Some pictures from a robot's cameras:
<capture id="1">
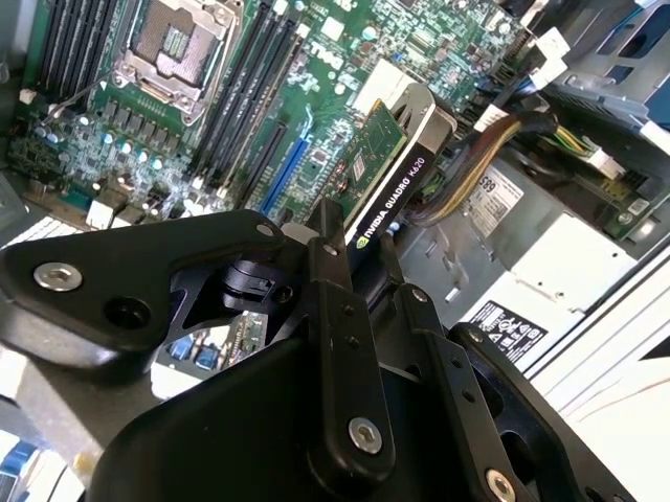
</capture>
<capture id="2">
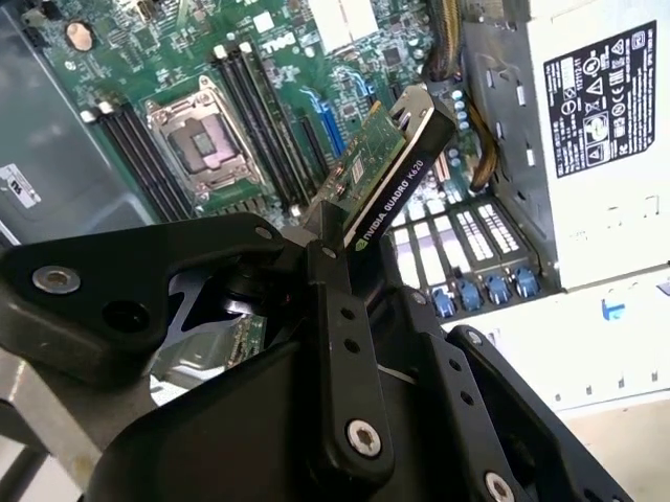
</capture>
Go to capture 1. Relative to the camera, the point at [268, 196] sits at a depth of 0.357m.
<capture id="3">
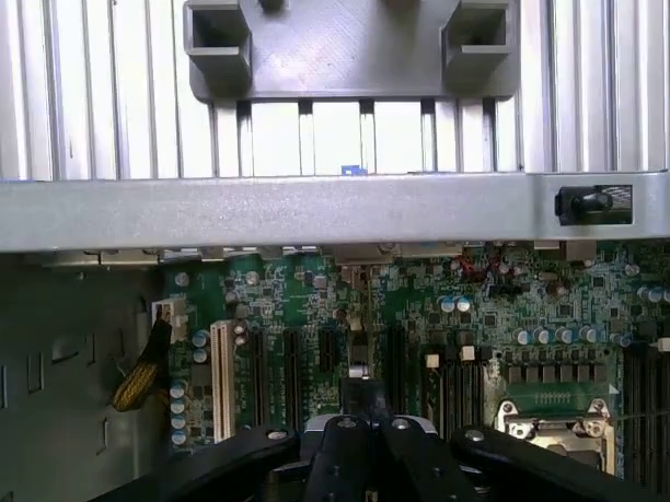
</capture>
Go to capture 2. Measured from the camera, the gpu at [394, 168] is 0.130m away.
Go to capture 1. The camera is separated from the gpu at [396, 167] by 0.134m.
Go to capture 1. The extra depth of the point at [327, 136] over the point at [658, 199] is 0.096m.
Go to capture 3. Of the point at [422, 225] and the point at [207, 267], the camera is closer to the point at [422, 225].
